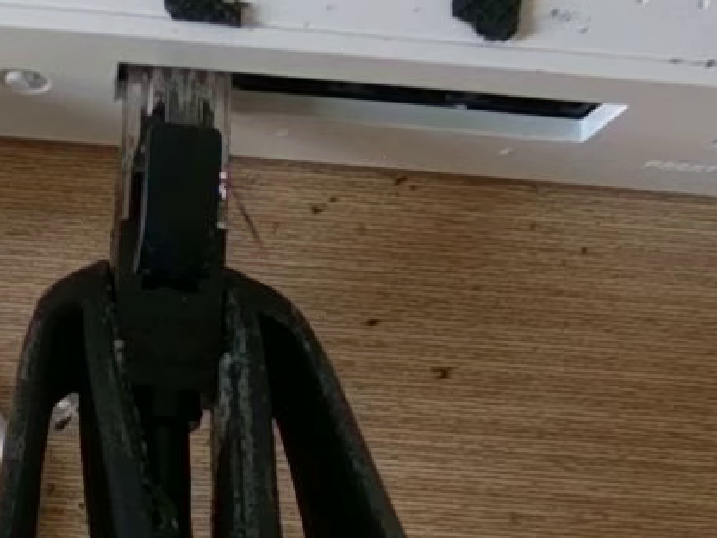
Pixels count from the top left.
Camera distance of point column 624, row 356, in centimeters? ~16.9 cm
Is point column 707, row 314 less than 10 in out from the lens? yes
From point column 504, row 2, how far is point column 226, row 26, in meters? ~0.030 m
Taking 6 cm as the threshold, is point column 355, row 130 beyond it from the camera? yes
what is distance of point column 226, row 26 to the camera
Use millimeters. ~127 mm
